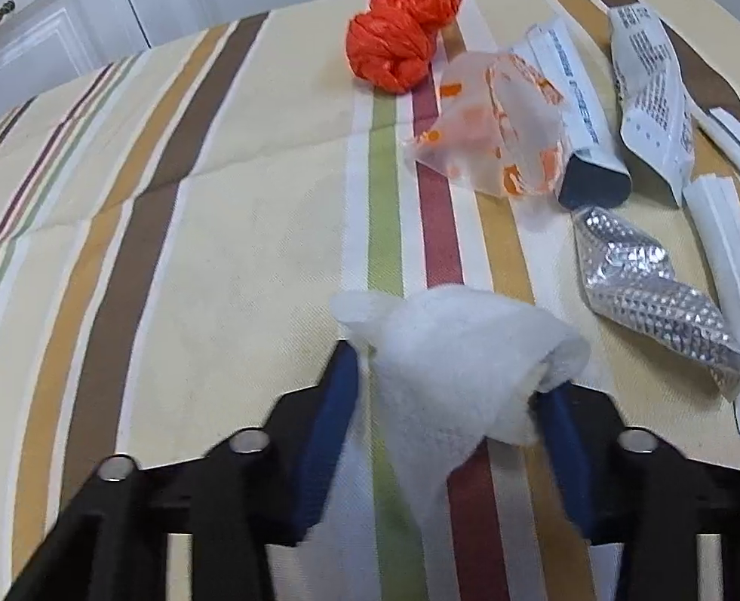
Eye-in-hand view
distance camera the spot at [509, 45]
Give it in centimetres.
22.3 cm
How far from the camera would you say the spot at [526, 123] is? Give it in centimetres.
13.3 cm
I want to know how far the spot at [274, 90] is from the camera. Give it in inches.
9.8 in
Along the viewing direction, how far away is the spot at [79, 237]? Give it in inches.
8.6 in
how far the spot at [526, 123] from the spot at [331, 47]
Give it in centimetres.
18.8 cm
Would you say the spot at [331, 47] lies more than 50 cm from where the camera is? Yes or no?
no
